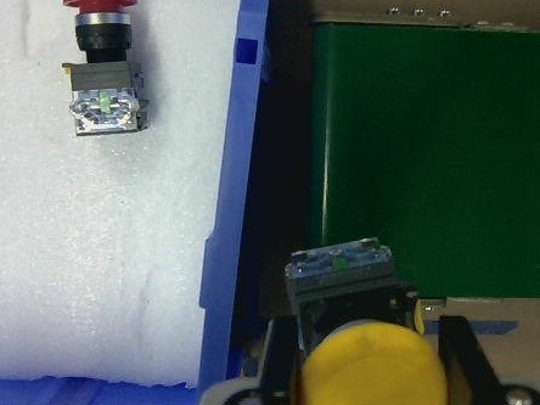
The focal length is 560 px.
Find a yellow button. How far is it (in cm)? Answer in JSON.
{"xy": [372, 380], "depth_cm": 13.3}
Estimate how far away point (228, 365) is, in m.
0.244
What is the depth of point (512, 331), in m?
0.395
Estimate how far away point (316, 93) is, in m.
0.307
